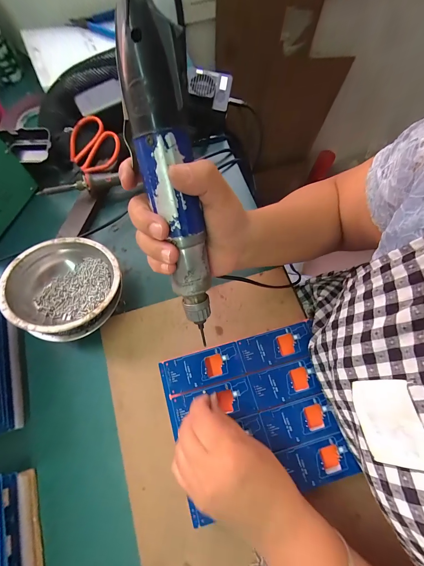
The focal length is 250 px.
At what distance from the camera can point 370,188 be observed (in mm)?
249

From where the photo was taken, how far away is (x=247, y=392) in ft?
0.890

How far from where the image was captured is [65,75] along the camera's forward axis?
1.313 ft

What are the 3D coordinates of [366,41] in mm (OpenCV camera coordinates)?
(332, -521, 588)

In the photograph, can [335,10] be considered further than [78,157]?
Yes

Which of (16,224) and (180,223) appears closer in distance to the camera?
(180,223)

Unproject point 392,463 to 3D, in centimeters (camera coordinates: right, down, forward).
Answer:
(12.8, 13.1, 17.4)

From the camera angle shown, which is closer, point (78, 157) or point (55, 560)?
point (55, 560)

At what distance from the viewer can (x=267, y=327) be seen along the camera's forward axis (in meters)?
0.325

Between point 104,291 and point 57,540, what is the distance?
267 mm

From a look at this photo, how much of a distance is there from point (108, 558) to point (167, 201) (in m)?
0.354

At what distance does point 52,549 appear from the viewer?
226mm

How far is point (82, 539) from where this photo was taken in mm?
234

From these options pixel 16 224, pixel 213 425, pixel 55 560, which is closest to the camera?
pixel 213 425

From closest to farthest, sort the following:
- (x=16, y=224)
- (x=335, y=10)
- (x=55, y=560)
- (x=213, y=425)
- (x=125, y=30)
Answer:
1. (x=125, y=30)
2. (x=213, y=425)
3. (x=55, y=560)
4. (x=16, y=224)
5. (x=335, y=10)

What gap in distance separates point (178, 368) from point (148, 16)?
11.17 inches

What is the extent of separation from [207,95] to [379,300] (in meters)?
0.374

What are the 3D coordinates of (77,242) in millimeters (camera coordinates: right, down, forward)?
(-175, -50, 312)

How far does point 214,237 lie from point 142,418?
23.0 cm

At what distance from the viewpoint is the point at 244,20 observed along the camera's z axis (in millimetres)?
509

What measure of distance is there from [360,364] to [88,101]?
49.9 centimetres

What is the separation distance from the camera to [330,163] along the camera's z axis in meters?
0.927

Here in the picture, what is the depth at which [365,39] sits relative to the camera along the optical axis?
583mm
